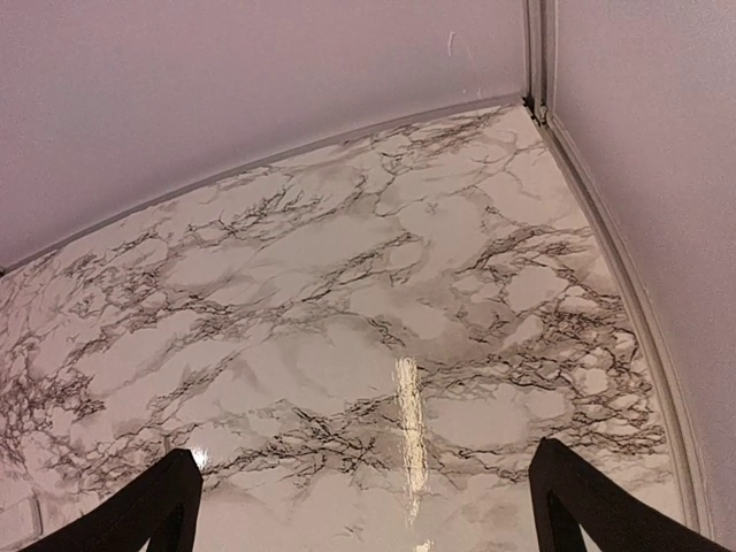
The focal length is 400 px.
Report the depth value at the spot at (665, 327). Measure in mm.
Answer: From the look of it, the spot at (665, 327) is 258 millimeters from the camera.
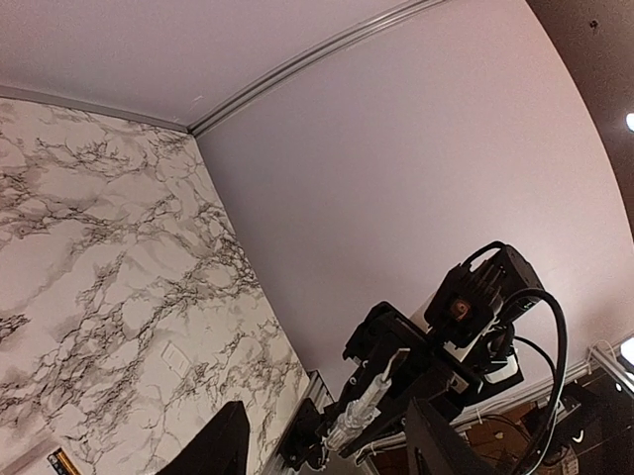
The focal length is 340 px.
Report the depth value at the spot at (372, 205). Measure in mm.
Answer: From the look of it, the spot at (372, 205) is 763 millimeters from the camera.
